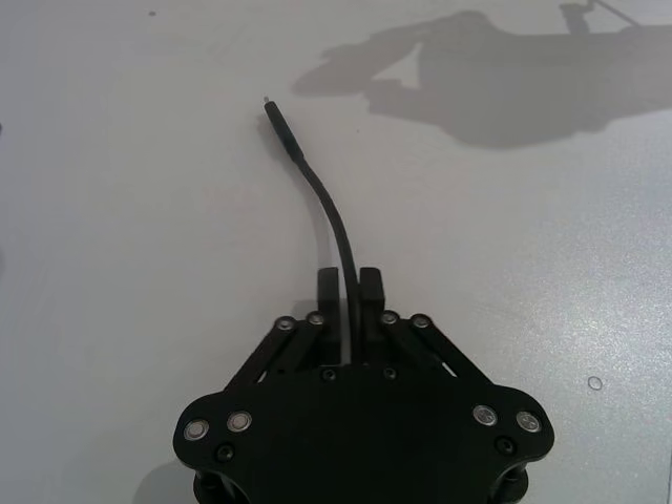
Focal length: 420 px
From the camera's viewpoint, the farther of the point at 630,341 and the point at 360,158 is the point at 360,158.
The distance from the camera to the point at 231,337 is 0.165 m.
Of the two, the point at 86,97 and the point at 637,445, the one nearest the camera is the point at 637,445.
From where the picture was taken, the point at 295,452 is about 0.093 m away.
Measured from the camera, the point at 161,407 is 0.154 m away.
